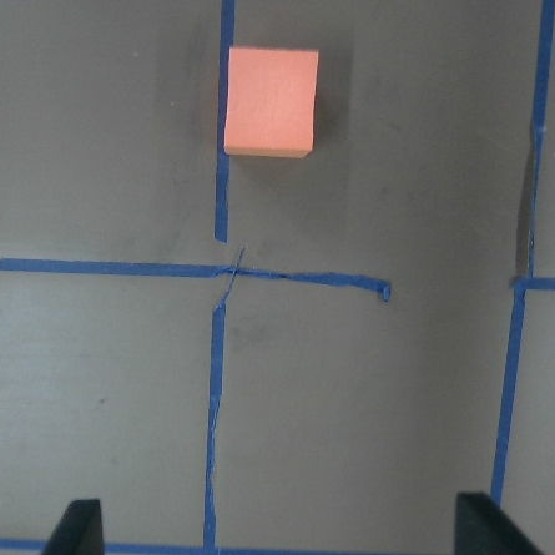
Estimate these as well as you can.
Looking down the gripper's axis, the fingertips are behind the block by 23.8 centimetres.
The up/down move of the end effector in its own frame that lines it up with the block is 18.2 centimetres up.
